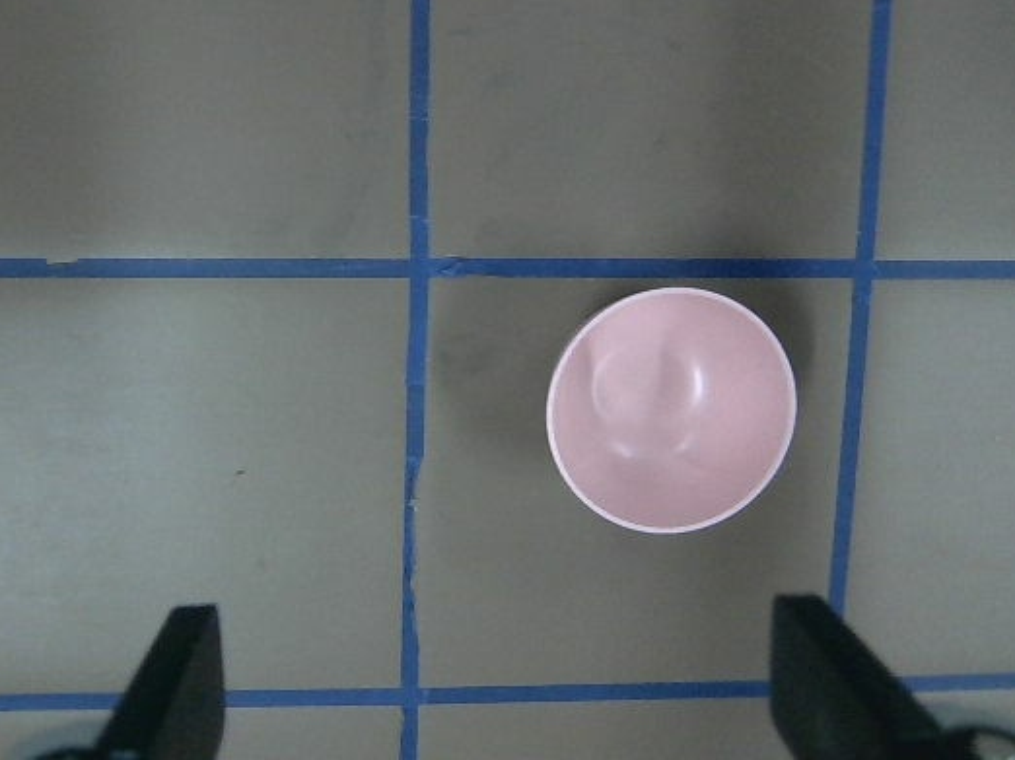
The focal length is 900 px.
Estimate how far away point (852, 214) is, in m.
0.472
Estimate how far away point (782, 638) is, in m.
0.141
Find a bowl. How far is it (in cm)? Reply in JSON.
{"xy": [673, 389], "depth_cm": 47.7}
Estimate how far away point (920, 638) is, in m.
0.506
